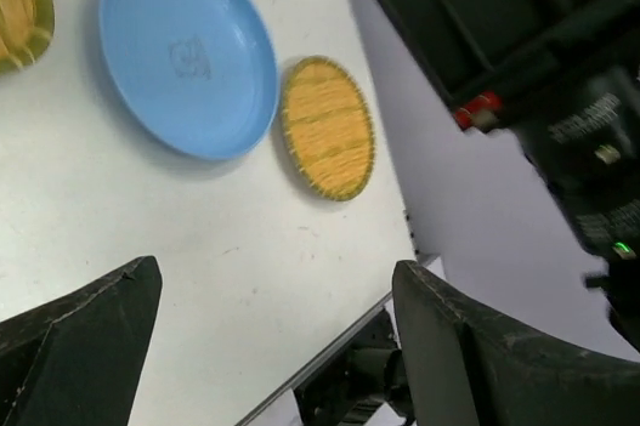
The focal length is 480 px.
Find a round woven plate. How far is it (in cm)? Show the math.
Location: (327, 126)
Opposite edges: (311, 58), (344, 201)
Apparent size = √((344 - 311)² + (201 - 58)²) = 147 px
Actual size ≈ 17.7 cm
Depth = focal length × actual size / apparent size = 480 × 17.7 / 147 = 57.8 cm
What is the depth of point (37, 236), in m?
0.338
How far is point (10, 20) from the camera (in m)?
0.322
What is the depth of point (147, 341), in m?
0.140
